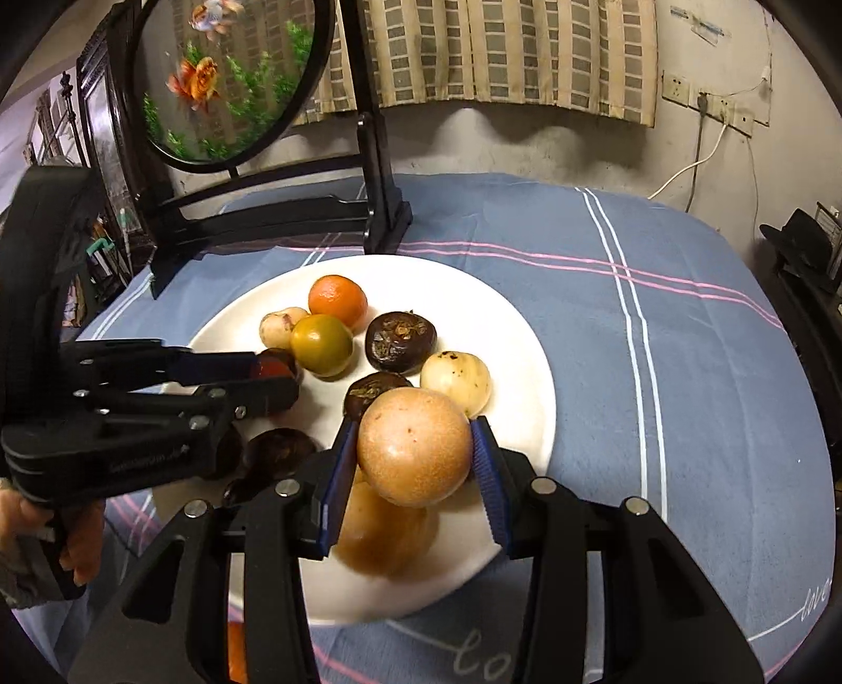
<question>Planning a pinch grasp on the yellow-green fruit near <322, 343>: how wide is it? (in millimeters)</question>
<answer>41mm</answer>
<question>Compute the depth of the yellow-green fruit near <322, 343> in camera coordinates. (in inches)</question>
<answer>7.4in</answer>
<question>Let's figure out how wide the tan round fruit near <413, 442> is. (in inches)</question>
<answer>1.6in</answer>
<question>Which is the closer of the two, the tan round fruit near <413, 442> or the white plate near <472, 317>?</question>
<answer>the tan round fruit</answer>
